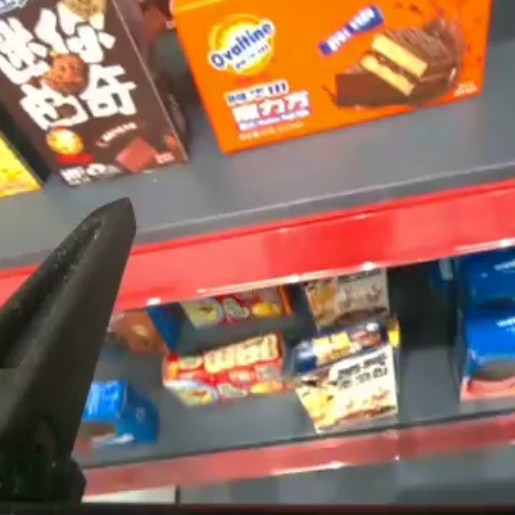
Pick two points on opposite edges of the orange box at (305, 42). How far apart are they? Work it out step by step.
Real size ≈ 17.0 cm
Edge pixels: (191, 69), (491, 0)
Apparent size = √((491 − 191)² + (69 − 0)²) = 308 px
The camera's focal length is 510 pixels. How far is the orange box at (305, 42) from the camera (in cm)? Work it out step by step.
Depth = focal length × real size / apparent size = 510 × 17.0 / 308 = 28.1 cm
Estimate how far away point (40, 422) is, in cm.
7.6
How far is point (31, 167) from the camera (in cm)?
34.0
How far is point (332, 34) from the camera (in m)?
0.28
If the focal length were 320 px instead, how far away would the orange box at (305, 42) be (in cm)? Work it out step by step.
Depth = focal length × real size / apparent size = 320 × 17.0 / 308 = 17.7 cm
